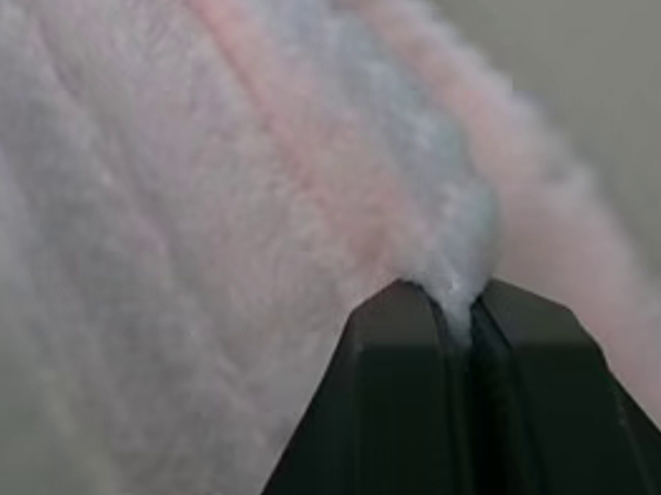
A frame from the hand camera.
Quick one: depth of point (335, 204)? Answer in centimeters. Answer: Approx. 10.2cm
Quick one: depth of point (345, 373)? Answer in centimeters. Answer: Approx. 7.4cm
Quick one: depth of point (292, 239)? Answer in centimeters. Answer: Approx. 10.8cm
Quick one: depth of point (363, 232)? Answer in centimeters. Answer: Approx. 9.8cm
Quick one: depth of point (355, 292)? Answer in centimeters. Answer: Approx. 10.0cm
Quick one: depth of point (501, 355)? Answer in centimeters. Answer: Approx. 7.5cm
